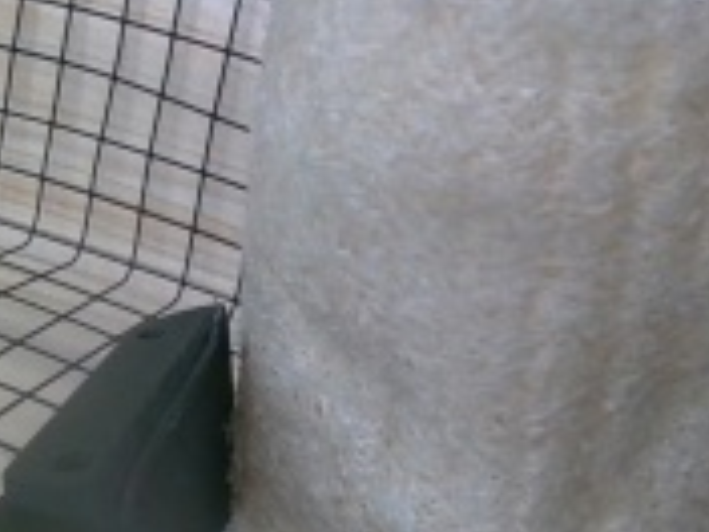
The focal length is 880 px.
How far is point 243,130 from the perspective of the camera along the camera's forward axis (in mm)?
189

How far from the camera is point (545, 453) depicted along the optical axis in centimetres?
7.1

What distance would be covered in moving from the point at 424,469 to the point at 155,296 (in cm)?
14.1

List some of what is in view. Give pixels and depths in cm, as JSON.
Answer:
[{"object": "cream fuzzy towel roll", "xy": [533, 372], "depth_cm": 7.0}]

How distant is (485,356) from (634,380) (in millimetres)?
13

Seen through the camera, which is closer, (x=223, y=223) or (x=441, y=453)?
(x=441, y=453)

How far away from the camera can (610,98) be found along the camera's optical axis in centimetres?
6.5

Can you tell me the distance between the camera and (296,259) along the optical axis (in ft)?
0.254

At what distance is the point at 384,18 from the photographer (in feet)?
0.224

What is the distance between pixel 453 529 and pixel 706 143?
38mm

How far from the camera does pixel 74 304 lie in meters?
0.214

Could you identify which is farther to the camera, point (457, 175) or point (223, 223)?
point (223, 223)

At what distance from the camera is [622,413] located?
0.071 metres

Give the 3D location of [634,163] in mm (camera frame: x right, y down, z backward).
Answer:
(21, -8, -66)

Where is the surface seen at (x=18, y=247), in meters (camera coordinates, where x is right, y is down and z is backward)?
(-0.079, -0.004, -0.215)

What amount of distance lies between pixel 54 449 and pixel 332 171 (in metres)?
0.032

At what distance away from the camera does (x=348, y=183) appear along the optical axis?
0.072 m
